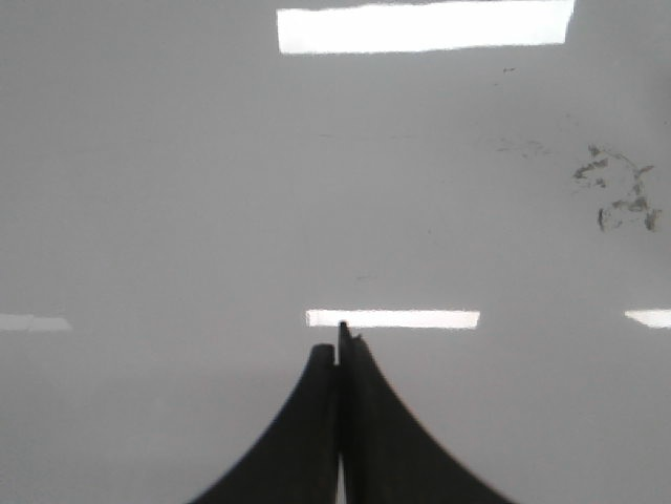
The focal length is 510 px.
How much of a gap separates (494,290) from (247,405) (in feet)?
0.564

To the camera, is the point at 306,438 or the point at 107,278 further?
the point at 107,278

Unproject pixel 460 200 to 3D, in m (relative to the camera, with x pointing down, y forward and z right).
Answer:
(-0.027, 0.344, 0.086)

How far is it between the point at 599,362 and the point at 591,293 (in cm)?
4.3

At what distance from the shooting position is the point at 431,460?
69 millimetres

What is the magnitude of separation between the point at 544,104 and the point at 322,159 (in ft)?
0.513

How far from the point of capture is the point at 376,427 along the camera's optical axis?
0.257 ft

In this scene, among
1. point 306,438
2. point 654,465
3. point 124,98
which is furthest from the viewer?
point 124,98

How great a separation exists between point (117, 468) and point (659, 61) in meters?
0.444

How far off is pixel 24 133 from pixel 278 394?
25.1cm

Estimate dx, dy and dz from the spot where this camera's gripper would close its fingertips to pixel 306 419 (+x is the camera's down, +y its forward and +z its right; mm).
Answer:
(-4, -35, -7)

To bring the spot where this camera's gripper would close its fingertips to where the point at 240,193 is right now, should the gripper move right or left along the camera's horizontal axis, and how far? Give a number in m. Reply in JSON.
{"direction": "left", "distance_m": 0.065}

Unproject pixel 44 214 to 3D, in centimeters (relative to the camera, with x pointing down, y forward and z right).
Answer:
(-1.7, 35.2, -19.4)

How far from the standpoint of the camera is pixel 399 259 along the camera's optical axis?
0.337 m

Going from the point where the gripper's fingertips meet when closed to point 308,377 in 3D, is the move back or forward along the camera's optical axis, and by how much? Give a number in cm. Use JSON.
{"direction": "back", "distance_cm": 2.1}

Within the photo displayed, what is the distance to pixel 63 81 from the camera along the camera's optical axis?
36.8 cm

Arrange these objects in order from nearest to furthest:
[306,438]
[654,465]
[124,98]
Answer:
1. [306,438]
2. [654,465]
3. [124,98]

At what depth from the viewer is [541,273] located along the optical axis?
1.095 ft

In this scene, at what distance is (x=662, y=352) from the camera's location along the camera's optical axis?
0.323 metres

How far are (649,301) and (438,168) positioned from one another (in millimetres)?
156

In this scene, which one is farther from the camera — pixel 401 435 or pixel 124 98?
pixel 124 98

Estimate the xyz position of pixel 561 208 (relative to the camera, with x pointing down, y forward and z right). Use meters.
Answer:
(-0.021, 0.342, 0.151)

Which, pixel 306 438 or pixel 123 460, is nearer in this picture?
pixel 306 438

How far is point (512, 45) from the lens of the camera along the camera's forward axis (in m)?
0.364

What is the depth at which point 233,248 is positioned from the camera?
0.342m

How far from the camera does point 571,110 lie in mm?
354

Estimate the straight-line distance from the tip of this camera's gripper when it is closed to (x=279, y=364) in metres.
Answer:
0.218
